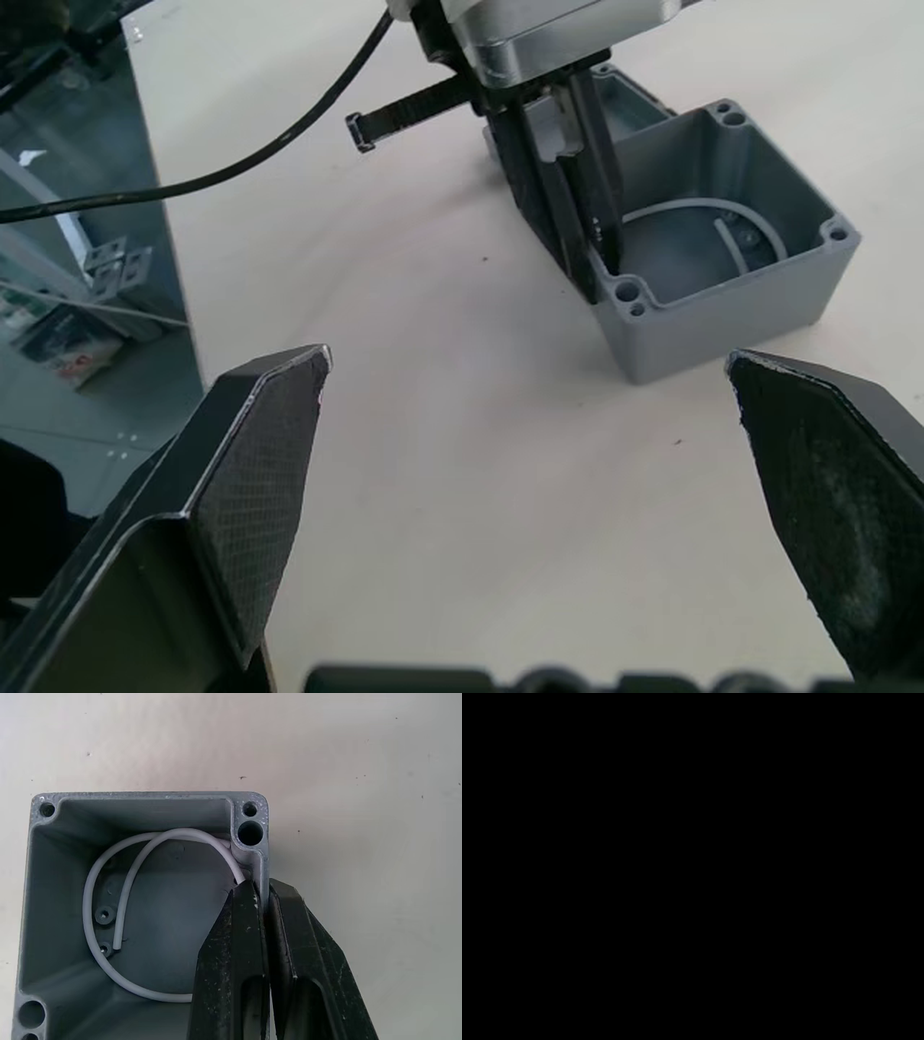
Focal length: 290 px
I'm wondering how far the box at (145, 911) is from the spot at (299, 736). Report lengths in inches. Approximately 4 inches.
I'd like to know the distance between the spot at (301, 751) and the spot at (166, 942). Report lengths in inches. Approximately 4 inches.
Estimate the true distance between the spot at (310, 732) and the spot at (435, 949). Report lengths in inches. Approximately 4 inches.
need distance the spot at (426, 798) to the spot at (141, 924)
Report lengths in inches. Approximately 5 inches.
